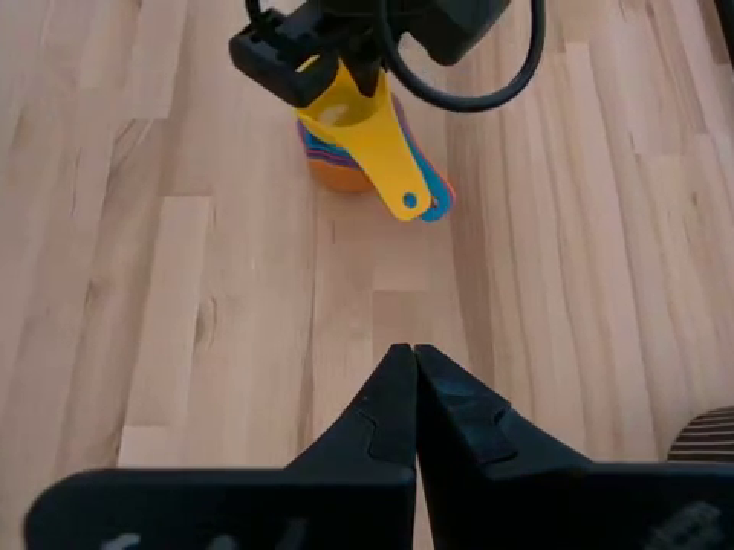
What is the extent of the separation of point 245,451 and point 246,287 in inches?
4.90

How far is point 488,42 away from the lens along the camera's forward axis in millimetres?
476

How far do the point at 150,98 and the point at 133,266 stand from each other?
6.52 inches

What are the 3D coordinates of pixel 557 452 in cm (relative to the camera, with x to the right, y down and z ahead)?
(2.4, 2.2, 6.2)

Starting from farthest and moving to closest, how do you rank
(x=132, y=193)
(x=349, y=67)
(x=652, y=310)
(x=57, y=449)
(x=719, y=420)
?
(x=132, y=193)
(x=652, y=310)
(x=57, y=449)
(x=719, y=420)
(x=349, y=67)

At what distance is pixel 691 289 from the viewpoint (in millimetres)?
393

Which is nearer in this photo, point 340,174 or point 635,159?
point 340,174

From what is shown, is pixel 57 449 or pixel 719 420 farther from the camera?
pixel 57 449

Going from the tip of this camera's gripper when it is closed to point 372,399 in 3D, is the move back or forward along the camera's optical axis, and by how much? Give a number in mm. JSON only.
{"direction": "back", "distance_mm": 32}

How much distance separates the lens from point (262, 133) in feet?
1.456

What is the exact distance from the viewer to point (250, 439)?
0.360m

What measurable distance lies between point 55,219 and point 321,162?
0.235 metres

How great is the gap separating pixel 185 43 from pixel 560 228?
1.278ft

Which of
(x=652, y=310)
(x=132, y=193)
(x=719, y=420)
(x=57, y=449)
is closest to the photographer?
(x=719, y=420)

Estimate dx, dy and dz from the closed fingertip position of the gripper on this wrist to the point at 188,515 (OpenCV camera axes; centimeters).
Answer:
(-2.4, -0.2, -7.4)

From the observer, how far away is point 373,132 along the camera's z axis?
311 millimetres

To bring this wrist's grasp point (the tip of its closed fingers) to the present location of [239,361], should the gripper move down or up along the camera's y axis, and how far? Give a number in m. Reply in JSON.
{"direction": "down", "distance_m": 0.047}

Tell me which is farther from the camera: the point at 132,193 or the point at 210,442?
the point at 132,193

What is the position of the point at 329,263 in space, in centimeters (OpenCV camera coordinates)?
(-3.1, -0.9, 40.4)

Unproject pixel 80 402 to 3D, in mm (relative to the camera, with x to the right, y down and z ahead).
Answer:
(-216, 96, 370)

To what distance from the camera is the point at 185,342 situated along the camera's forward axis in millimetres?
384

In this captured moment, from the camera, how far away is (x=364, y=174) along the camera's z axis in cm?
39.6

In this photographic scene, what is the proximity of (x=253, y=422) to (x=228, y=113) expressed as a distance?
0.896 ft

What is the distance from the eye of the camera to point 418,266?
402 millimetres

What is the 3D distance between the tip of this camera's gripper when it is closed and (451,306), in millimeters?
288

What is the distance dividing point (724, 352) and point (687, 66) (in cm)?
27.3

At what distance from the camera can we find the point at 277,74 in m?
0.256
